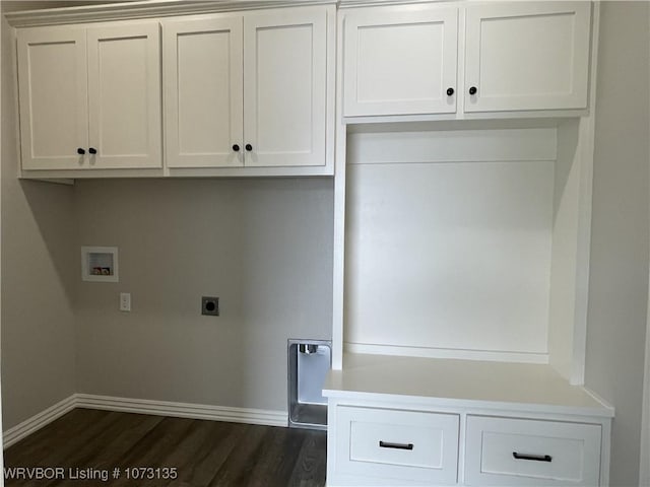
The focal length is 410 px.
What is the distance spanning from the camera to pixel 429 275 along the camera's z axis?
2035mm

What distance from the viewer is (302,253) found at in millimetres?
2361

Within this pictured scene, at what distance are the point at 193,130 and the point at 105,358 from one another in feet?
5.28

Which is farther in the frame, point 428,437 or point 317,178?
point 317,178

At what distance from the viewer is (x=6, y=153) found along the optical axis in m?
2.10

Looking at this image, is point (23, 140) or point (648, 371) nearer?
point (648, 371)

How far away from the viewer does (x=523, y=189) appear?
1948mm

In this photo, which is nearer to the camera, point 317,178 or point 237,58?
point 237,58

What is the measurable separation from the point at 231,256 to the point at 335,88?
1151 millimetres

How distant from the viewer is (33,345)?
2.31m

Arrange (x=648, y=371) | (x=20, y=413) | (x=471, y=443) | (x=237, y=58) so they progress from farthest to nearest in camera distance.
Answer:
1. (x=20, y=413)
2. (x=237, y=58)
3. (x=471, y=443)
4. (x=648, y=371)

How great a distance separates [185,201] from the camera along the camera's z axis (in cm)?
245

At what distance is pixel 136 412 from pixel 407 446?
5.90ft

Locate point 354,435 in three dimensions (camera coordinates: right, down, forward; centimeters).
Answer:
(12, 79, 167)

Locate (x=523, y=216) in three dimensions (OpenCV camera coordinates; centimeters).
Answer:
(95, -13, 195)

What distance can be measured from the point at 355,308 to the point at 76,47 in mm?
1930

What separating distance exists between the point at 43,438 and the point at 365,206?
86.5 inches

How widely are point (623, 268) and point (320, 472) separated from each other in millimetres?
1610

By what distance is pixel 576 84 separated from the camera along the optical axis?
64.4 inches

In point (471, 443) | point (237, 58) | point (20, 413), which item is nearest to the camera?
point (471, 443)

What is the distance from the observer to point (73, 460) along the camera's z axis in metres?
2.09

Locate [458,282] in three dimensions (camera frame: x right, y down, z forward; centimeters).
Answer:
(66, 19, 201)

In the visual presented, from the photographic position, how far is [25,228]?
2238 mm
